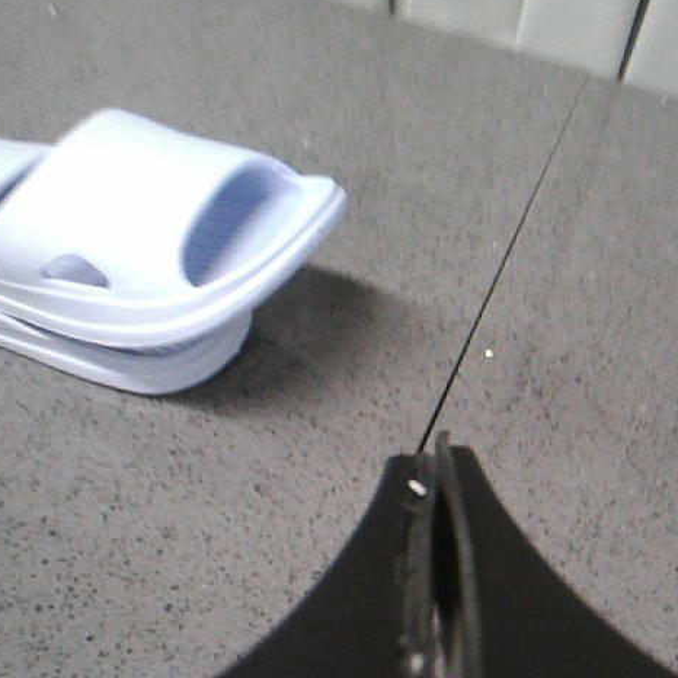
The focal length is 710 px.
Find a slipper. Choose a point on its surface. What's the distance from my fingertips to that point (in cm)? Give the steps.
Where the fingertips would meet: pixel (437, 508), depth ≈ 11.7 cm
Slipper: pixel (124, 245), depth ≈ 28.2 cm
Ahead = object depth − fingertip depth = 28.2 − 11.7 = 16.5 cm
Right of the fingertips ≈ -11.8 cm
Down from the fingertips ≈ -5.8 cm
Total distance = √(ahead² + right² + down²) = √(16.5² + (-11.8)² + (-5.8)²) = 21.1 cm
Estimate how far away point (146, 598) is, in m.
0.28
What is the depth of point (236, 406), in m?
0.34
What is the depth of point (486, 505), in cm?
9.3
